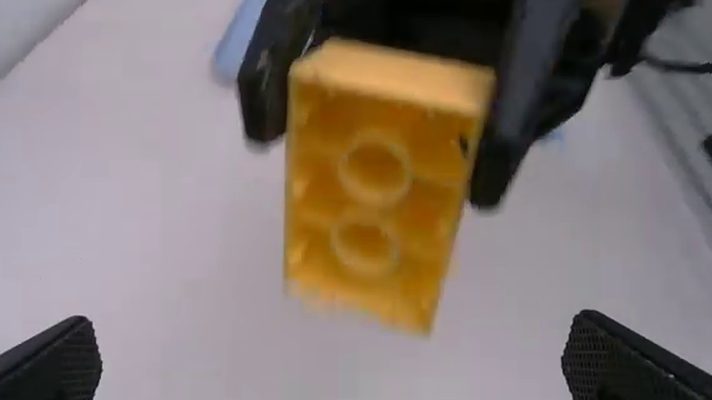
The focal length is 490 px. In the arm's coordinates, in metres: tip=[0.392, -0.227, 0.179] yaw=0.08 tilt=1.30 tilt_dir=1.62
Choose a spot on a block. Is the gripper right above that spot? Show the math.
Block: at (374, 188)
Where the gripper would land: (333, 340)
Gap right in the picture ≈ 0.003 m
Gap up in the picture ≈ 0.005 m
Picture right, in the arm's axes = (cos(yaw), sin(yaw)) = (cos(0.08), sin(0.08)) = (0.997, 0.080)
Picture up, in the arm's axes = (-sin(yaw), cos(yaw)) = (-0.080, 0.997)
Move = gap right × picture right + gap up × picture up = 0.003 × (0.997, 0.080) + 0.005 × (-0.080, 0.997) = (0.003, 0.005) m
Goal = tip + move = (0.392, -0.227) + (0.003, 0.005) = (0.395, -0.222) m
Distance to move = √(0.003² + 0.005²) = 0.006 m
Lined up (within 0.02 m)? 0.006 < 0.02, so yes
